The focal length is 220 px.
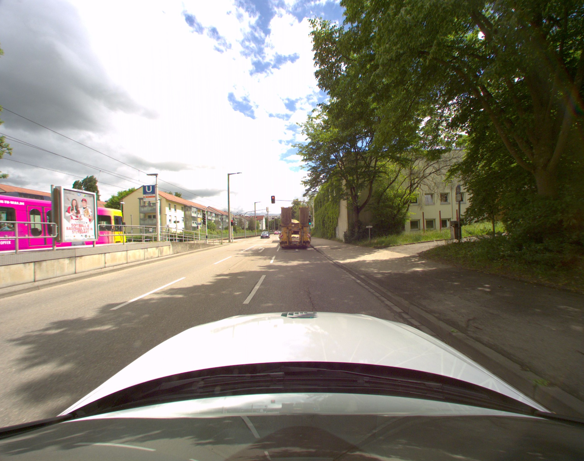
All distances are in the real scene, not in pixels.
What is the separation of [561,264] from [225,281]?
883 cm

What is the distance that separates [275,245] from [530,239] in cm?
1988

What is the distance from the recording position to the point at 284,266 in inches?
385

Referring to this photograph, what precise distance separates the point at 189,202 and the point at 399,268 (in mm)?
70247

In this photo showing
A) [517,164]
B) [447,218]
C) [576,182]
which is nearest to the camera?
[576,182]

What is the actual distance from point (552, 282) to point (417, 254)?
531cm

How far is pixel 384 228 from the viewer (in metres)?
18.9

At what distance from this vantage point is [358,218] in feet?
63.6

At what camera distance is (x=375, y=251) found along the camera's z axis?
12626 mm

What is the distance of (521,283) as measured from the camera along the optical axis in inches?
196

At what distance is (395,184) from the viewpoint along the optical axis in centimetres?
2073

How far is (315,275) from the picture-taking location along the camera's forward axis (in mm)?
7467

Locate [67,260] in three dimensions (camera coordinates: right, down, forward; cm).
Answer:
(-767, 104, 732)

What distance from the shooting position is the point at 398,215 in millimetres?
18524

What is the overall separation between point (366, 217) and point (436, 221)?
265 inches

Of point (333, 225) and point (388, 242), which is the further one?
point (333, 225)

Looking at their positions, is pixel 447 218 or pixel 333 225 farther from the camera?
pixel 333 225

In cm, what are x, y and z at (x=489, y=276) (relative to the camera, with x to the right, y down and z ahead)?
(500, 121, 566)

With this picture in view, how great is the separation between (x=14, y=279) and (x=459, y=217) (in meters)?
15.9

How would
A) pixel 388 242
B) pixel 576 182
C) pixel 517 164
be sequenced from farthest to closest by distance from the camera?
pixel 388 242 → pixel 517 164 → pixel 576 182

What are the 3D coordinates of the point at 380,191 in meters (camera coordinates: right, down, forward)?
(7.28, -3.23, 18.78)

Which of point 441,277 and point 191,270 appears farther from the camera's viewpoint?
point 191,270

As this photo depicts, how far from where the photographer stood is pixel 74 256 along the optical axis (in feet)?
24.7
